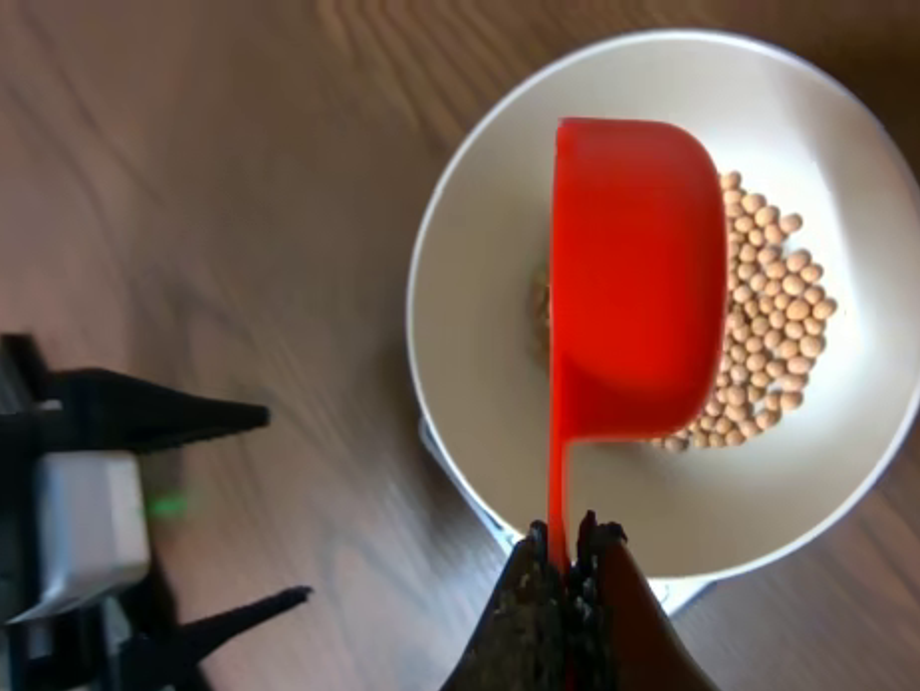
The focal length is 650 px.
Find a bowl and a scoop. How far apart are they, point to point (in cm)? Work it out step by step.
Bowl: at (719, 508), depth ≈ 21.8 cm
Scoop: at (640, 218), depth ≈ 9.4 cm
Gap across the image ≈ 8.4 cm
Depth gap = 21.8 - 9.4 = 12.4 cm
Distance = √(gap across the image² + depth gap²) = √(8.4² + 12.4²) = 15.0 cm
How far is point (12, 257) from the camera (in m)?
0.570
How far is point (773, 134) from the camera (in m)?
0.213
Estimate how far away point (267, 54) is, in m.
0.419
